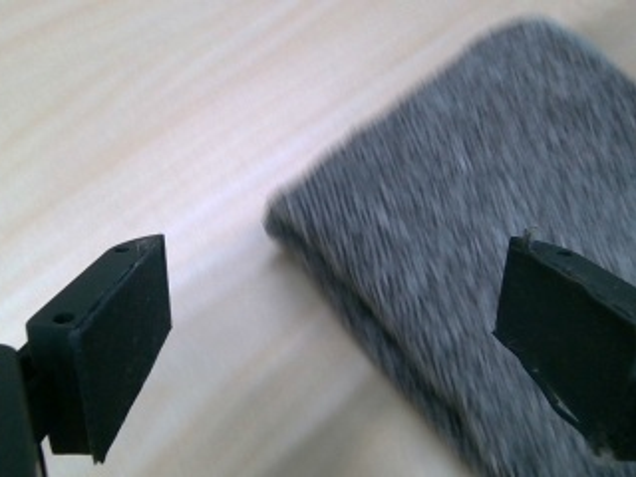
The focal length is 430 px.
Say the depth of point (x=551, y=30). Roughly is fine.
16 cm from the camera.
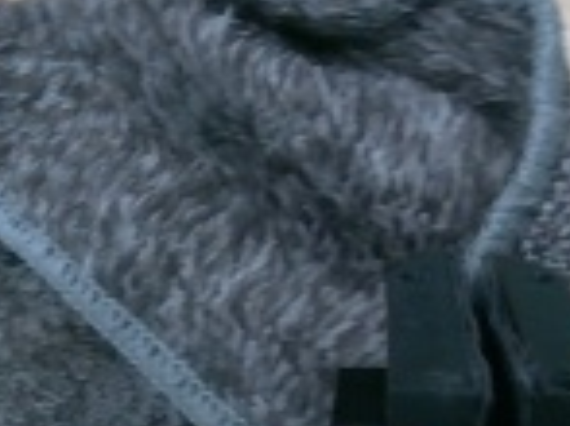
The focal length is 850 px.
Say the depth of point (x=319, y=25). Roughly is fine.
16 cm from the camera.
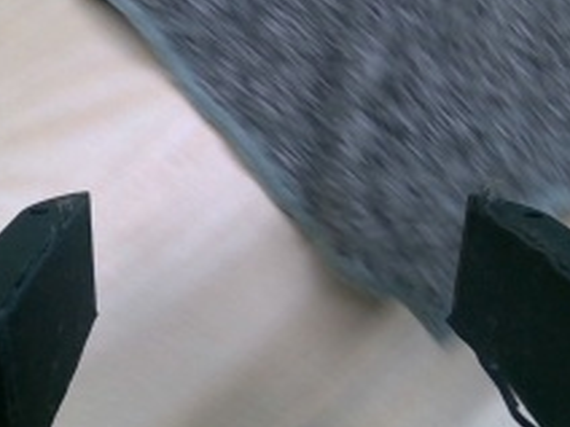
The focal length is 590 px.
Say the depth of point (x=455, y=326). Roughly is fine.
11 cm from the camera.
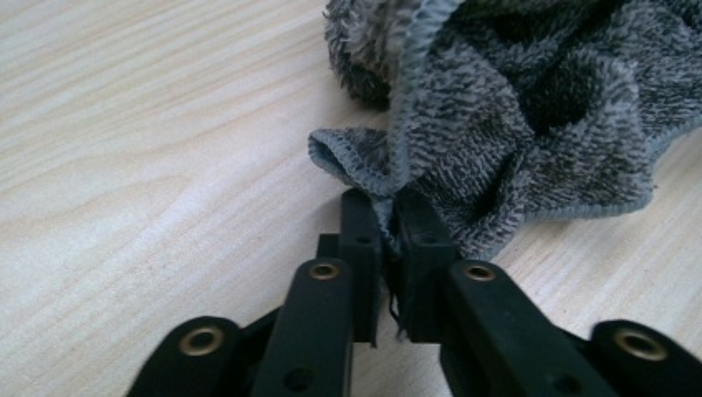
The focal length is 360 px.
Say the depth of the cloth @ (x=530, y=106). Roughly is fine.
10 cm from the camera.
